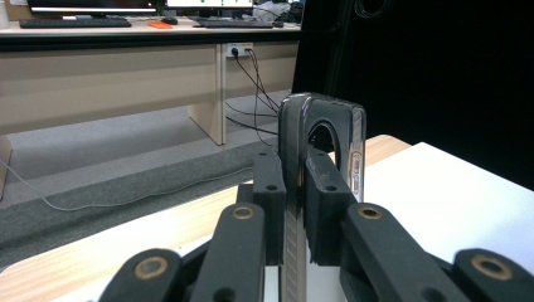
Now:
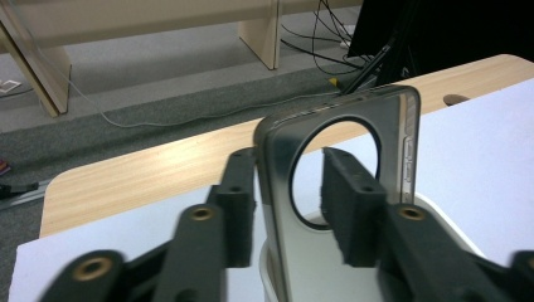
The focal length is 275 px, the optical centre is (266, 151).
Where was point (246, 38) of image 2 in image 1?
[195, 117]
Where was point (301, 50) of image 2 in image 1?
[246, 126]
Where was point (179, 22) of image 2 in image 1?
[130, 108]
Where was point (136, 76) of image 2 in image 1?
[84, 157]
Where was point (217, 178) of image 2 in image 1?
hidden
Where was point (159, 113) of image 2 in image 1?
[107, 194]
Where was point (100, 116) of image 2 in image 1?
[41, 201]
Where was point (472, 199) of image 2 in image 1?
hidden
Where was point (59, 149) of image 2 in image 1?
out of view
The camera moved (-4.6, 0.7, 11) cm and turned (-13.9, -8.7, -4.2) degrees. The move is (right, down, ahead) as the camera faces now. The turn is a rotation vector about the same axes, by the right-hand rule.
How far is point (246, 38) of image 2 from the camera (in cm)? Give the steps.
In image 1: (195, 117)
Lens distortion: small
With the camera's turn undone = (195, 117) rotated by (13.9, 8.7, 4.2) degrees = (241, 44)
Shift in y = 44 - 38 = 6 px, too small to triangulate
Depth ≈ 193.7 cm
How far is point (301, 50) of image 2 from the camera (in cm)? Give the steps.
In image 1: (246, 126)
Lens distortion: small
With the camera's turn undone = (246, 126) rotated by (13.9, 8.7, 4.2) degrees = (293, 56)
Shift in x = 293 - 301 = -8 px, too small to triangulate
Depth ≈ 195.8 cm
